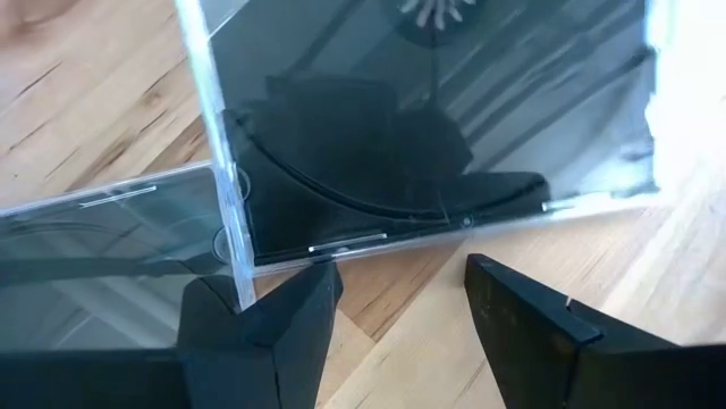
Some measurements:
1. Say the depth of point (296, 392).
About 7.1 centimeters from the camera.
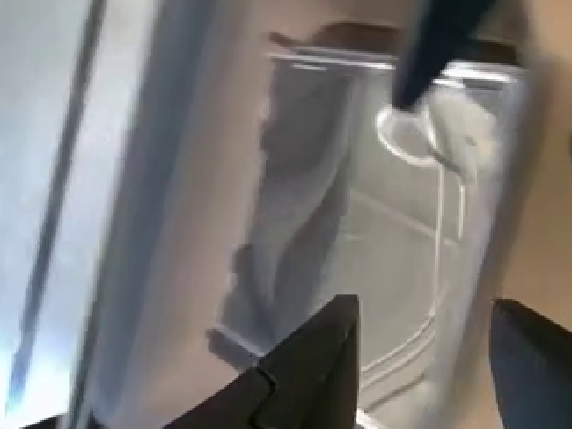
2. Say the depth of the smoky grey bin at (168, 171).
About 33.8 centimeters from the camera.
